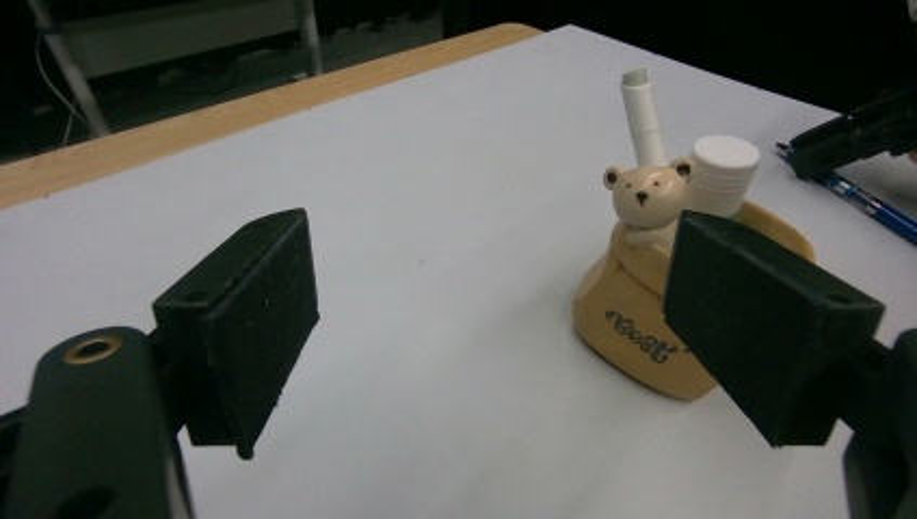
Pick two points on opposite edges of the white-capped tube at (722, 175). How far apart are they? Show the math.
Actual size ≈ 2.4 cm
Endpoints: (692, 169), (751, 181)
Size in the image = √((751 - 692)² + (181 - 169)²) = 60 px
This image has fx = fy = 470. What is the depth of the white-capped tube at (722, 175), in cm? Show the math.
Depth = focal length · actual size / size in the image = 470 · 2.4 / 60 = 18.8 cm
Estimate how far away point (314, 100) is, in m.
0.473
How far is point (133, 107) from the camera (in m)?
1.691
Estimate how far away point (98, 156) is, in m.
0.380
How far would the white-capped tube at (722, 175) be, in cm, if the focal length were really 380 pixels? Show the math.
Depth = focal length · actual size / size in the image = 380 · 2.4 / 60 = 15.2 cm
